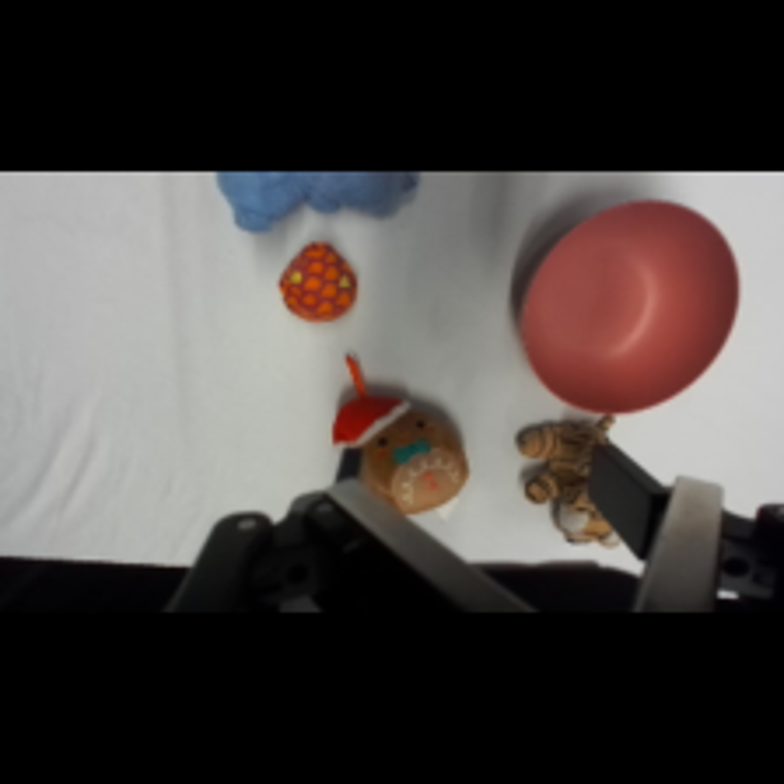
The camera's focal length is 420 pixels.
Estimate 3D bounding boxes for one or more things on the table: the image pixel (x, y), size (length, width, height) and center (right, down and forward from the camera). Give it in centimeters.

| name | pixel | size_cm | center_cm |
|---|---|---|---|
| gingerbread plush toy | [411, 456] | [14.5, 8.1, 8.3] | [0.2, 4.6, 40.3] |
| red bowl | [635, 302] | [16.6, 15.8, 6.3] | [20.0, -6.8, 37.5] |

